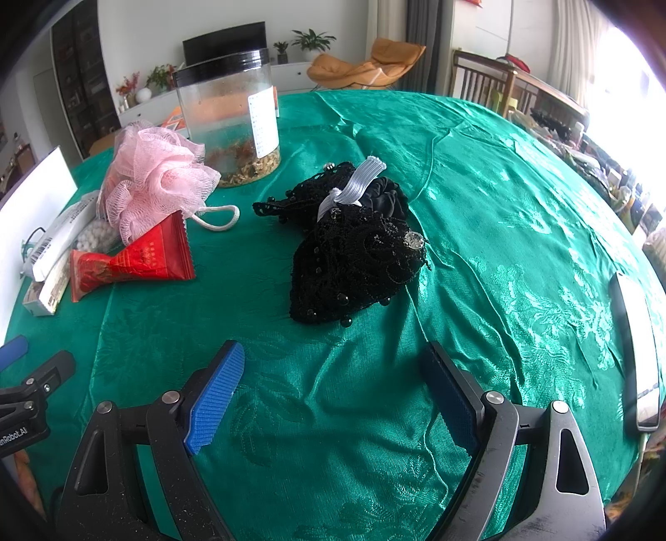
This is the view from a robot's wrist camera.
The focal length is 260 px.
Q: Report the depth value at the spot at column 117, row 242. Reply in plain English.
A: 6.4 inches, roughly.
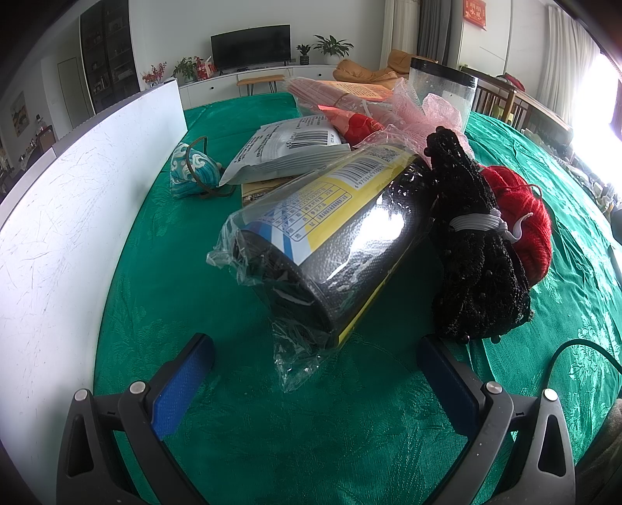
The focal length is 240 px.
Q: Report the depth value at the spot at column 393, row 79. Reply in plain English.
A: 50.7 inches, roughly.
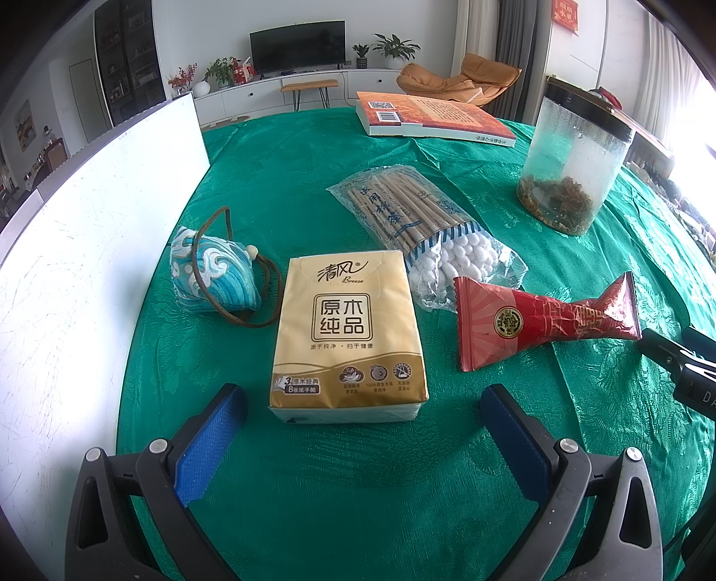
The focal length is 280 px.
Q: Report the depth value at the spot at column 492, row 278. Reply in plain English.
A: 5.2 inches, roughly.
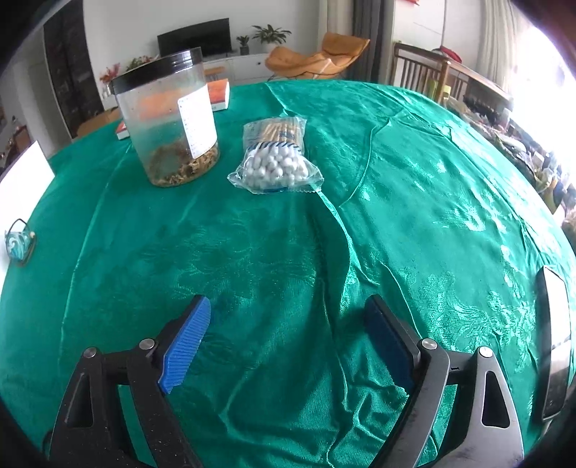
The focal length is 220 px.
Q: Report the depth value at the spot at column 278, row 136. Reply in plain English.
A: 6.7 inches, roughly.
